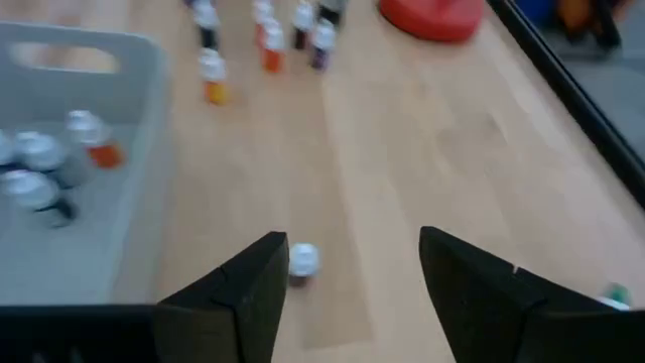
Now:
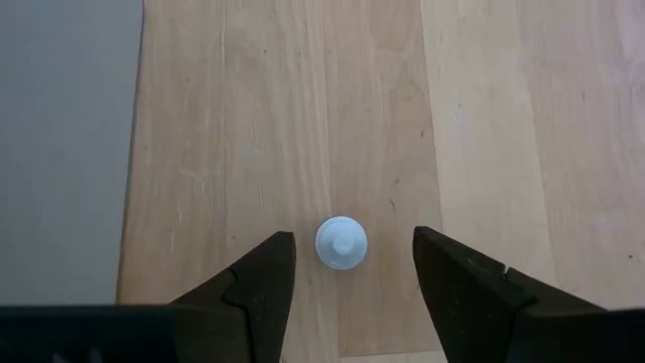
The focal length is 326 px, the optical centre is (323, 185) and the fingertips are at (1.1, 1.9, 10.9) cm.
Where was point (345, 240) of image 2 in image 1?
[309, 256]
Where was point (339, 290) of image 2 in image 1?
[300, 297]
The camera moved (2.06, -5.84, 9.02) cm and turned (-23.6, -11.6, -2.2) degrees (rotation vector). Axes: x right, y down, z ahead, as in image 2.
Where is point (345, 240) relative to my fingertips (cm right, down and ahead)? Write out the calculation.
Match in image 1: (309, 256)
Lens distortion: small
Without the rotation = (309, 256) rotated by (23.6, 11.6, 2.2) degrees = (376, 120)
Parallax in y = 120 - 240 = -120 px
Pixels from centre = 120 - 185 = -65 px
Depth = (focal length · move down - pixels from centre · move ahead) / parallax = (326 · (-5.84) - (-65) · 9.02) / (-120) = (-1903.84 - (-586.3)) / (-120) = -1317.54 / (-120) = 11.0 cm
Right of the camera = (x - centre x) · depth / focal length = (345 - 323) · 11.0 / 326 = 0.7 cm
Down from the camera = (y - centre y) · depth / focal length = (240 - 185) · 11.0 / 326 = 1.9 cm
Offset = (right, down, depth) - fingertips = (0.7, 1.9, 11.0) - (1.1, 1.9, 10.9) = (-0.4, 0.0, 0.1) cm
Between the fingers? yes
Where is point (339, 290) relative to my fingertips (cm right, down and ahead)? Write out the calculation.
Match in image 1: (300, 297)
Lens distortion: small
Without the rotation = (300, 297) rotated by (23.6, 11.6, 2.2) degrees = (365, 159)
Parallax in y = 159 - 290 = -131 px
Pixels from centre = 159 - 185 = -26 px
Depth = (focal length · move down - pixels from centre · move ahead) / parallax = (326 · (-5.84) - (-26) · 9.02) / (-131) = (-1903.84 - (-234.52)) / (-131) = -1669.32 / (-131) = 12.7 cm
Right of the camera = (x - centre x) · depth / focal length = (339 - 323) · 12.7 / 326 = 0.6 cm
Down from the camera = (y - centre y) · depth / focal length = (290 - 185) · 12.7 / 326 = 4.1 cm
Offset = (right, down, depth) - fingertips = (0.6, 4.1, 12.7) - (1.1, 1.9, 10.9) = (-0.5, 2.2, 1.8) cm
Between the fingers? no
